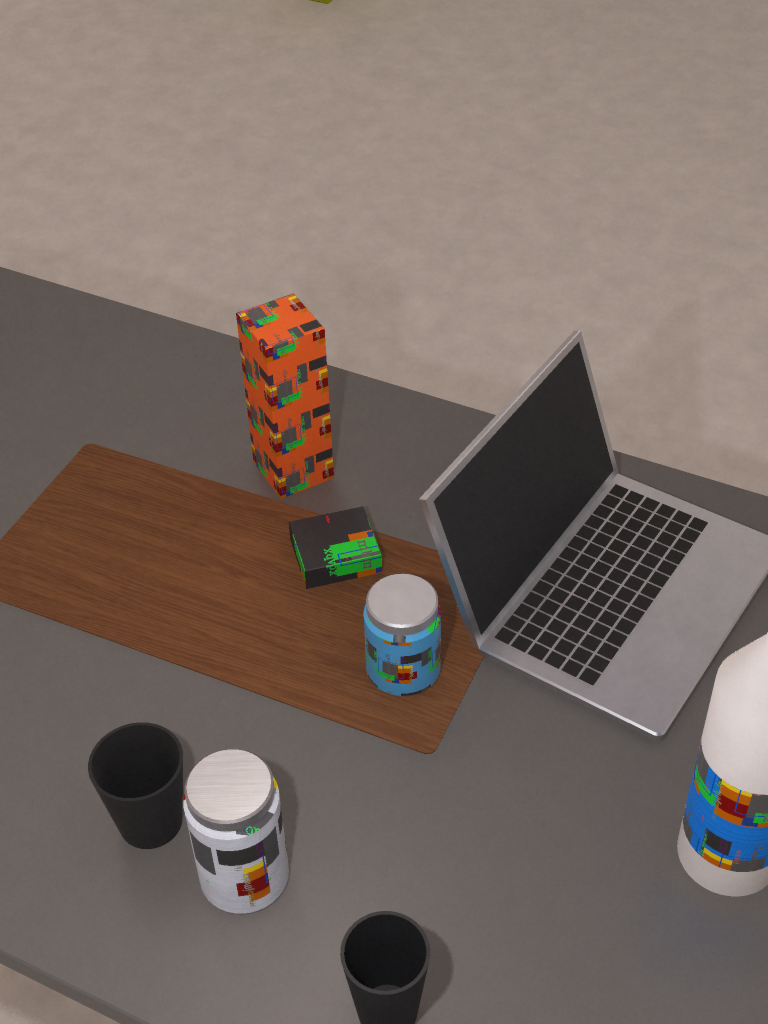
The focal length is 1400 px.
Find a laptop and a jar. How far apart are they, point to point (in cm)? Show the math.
Laptop: pixel (586, 557), depth ≈ 147.3 cm
Jar: pixel (402, 634), depth ≈ 129.7 cm
Difference across the image ≈ 20.7 cm
Depth difference = 147.3 - 129.7 = 17.6 cm
Straight-line distance = √(difference across the image² + depth difference²) = √(20.7² + 17.6²) = 27.2 cm
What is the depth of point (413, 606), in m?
1.31
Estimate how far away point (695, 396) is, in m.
2.82
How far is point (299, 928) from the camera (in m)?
1.19
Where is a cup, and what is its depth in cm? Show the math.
Pixel: (140, 773)
Edges: (135, 723), (135, 846)
Apparent size = 846 - 723 = 123 px
Physical size ≈ 11.1 cm
Depth = focal length · physical size / apparent size = 1400 · 11.1 / 123 = 126.3 cm
